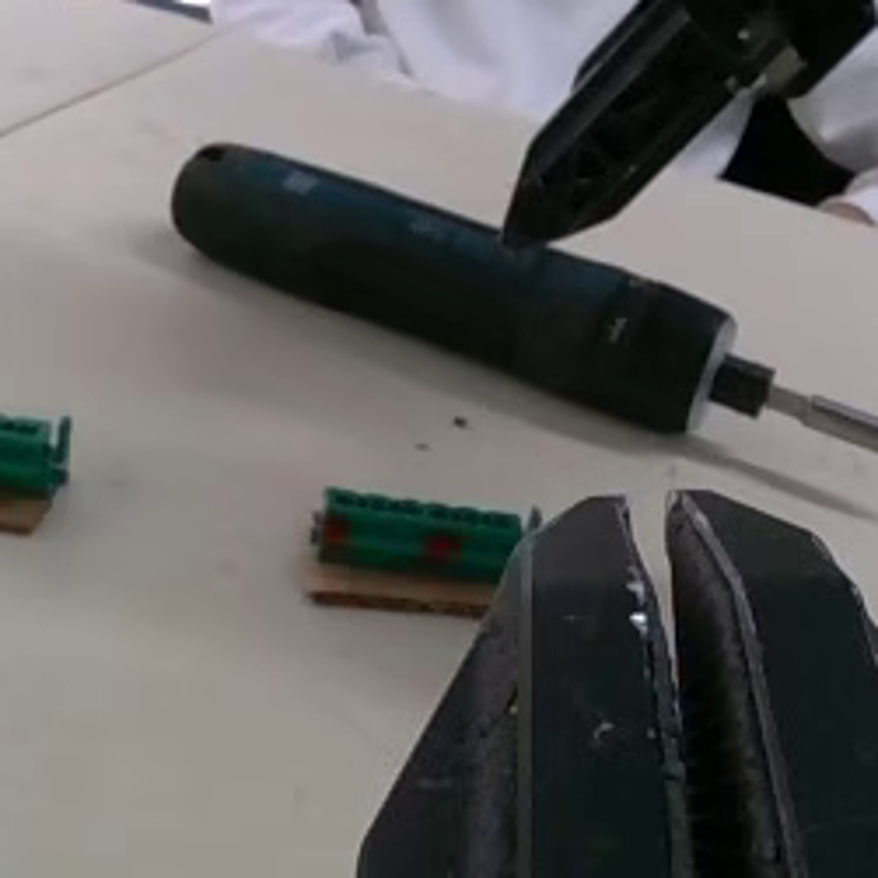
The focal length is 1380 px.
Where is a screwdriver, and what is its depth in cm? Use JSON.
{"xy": [592, 334], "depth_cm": 38.4}
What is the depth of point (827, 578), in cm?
7.8
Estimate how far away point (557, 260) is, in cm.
39.5
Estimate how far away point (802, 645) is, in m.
0.07
